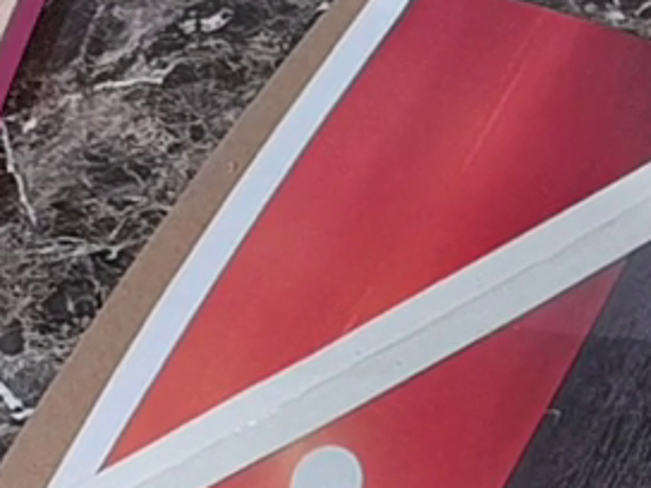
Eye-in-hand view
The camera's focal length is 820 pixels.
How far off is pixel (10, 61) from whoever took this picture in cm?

42.3

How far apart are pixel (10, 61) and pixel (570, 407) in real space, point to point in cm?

34.4

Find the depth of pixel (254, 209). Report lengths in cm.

31.5

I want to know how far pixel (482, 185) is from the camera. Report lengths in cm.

28.4

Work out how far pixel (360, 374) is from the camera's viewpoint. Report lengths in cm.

26.9

